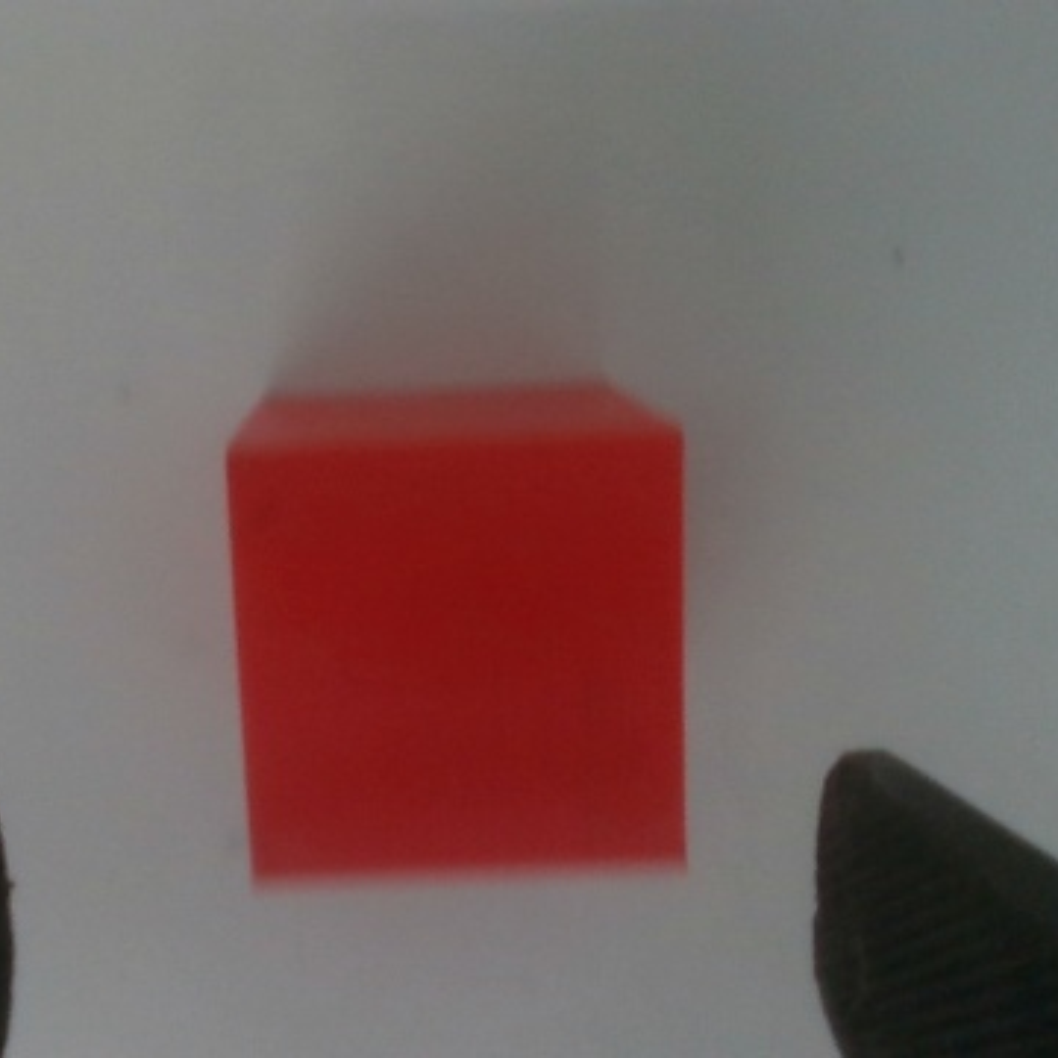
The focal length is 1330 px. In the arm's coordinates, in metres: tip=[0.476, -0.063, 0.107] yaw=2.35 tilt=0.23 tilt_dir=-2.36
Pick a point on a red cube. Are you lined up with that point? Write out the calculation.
Red cube: pixel (462, 639)
Where the gripper would land: (429, 762)
Offset right in the image: about 0.005 m
Offset up in the image: about 0.013 m
Image right, in the arm's axes = (cos(yaw), sin(yaw)) = (cos(2.35), sin(2.35)) = (-0.703, 0.711)
Image up, in the arm's axes = (-sin(yaw), cos(yaw)) = (-0.711, -0.703)
Move = offset right * image right + offset up * image up = 0.005 * (-0.703, 0.711) + 0.013 * (-0.711, -0.703) = (-0.013, -0.006) m
New position = tip + move = (0.476, -0.063) + (-0.013, -0.006) = (0.463, -0.069) m
Distance to move = sqrt((-0.013)^2 + (-0.006)^2) = 0.014 m
Lined up (within 0.02 m)? 0.014 < 0.02, so yes
